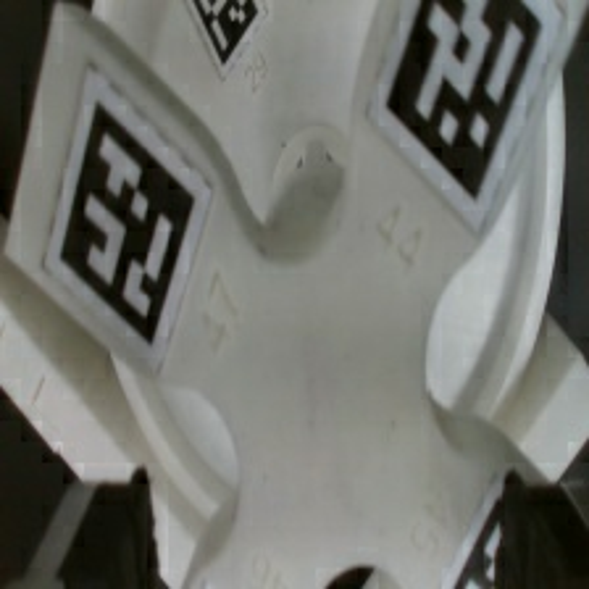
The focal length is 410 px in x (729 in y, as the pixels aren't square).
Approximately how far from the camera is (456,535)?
88mm

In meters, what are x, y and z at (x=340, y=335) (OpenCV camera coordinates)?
(0.008, 0.005, 0.081)

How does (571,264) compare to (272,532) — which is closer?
(272,532)

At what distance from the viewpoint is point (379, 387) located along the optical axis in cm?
8.3

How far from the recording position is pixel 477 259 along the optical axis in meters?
0.190

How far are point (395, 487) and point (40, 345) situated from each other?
16.0 cm

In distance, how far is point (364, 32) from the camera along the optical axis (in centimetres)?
17.3

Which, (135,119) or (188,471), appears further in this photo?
(188,471)

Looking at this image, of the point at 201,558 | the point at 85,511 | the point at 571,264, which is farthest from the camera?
the point at 571,264

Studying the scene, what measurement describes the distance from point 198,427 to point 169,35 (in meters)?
0.103

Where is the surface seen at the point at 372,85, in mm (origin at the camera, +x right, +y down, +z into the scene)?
(13, -20, 73)

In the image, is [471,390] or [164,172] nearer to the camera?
[164,172]

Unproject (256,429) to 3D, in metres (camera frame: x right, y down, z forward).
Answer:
(-0.009, 0.016, 0.085)

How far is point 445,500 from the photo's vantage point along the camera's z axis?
0.087m

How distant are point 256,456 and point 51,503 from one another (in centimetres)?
18.8

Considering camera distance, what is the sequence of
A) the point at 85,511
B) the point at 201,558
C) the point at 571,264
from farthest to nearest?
the point at 571,264
the point at 201,558
the point at 85,511

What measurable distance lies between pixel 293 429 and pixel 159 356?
28 mm

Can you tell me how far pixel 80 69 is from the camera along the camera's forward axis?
73 millimetres

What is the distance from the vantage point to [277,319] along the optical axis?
8.1cm

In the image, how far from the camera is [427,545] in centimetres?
8.9

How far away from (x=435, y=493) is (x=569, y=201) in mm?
145

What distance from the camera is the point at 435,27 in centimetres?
7.1
